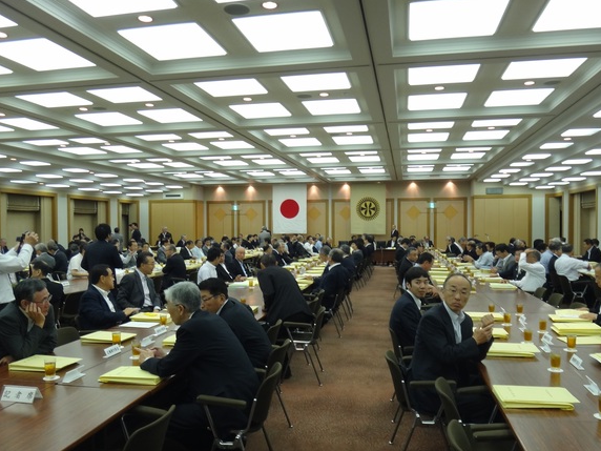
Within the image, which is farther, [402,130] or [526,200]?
[526,200]

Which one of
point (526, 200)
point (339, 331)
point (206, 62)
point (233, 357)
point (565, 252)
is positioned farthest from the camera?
point (526, 200)

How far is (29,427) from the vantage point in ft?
7.07

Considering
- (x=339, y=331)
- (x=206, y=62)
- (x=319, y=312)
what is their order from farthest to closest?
1. (x=339, y=331)
2. (x=206, y=62)
3. (x=319, y=312)

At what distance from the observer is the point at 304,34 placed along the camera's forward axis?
5409mm

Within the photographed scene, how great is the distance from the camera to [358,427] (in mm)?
4086

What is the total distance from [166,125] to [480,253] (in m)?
8.03

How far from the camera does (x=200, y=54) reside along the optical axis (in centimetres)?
604

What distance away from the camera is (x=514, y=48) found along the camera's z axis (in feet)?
18.1

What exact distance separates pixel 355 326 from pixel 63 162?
31.4 feet

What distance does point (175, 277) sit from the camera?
27.8 feet

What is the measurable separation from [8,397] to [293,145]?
34.8ft

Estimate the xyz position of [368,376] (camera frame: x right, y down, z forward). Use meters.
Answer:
(0.75, 1.67, 5.43)

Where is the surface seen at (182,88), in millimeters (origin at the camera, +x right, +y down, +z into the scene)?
(-1742, -2012, 7314)

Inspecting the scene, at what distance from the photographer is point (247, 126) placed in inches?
385

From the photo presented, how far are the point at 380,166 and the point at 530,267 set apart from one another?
379 inches

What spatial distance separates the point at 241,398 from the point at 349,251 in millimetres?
8896

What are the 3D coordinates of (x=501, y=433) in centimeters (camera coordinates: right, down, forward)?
(96, 100, 235)

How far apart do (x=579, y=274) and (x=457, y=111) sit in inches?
152

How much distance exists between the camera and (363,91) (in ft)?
24.6

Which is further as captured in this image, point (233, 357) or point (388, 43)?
point (388, 43)

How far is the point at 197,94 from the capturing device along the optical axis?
7756 mm

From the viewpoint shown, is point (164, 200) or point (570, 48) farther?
point (164, 200)
